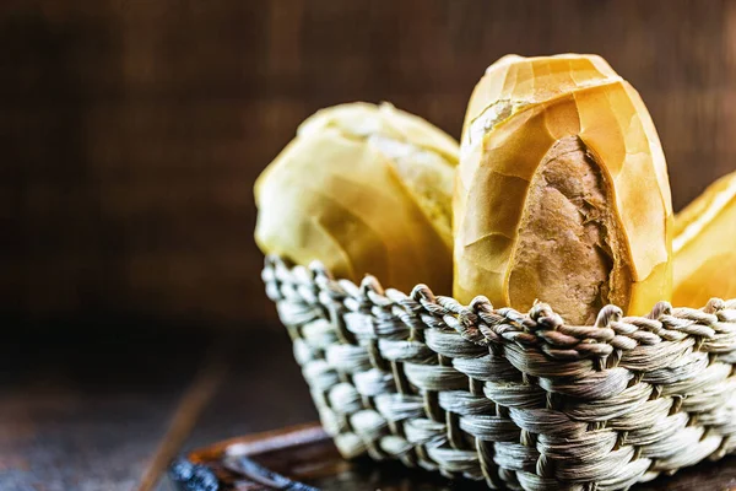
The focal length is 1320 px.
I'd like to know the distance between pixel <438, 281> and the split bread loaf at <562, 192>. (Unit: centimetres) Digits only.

7.2

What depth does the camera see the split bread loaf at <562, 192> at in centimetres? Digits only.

44.5

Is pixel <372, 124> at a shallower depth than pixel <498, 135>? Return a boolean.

False

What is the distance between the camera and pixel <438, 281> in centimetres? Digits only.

49.7

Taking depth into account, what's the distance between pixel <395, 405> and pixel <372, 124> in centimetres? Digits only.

11.6

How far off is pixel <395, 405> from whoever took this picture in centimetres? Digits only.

48.6

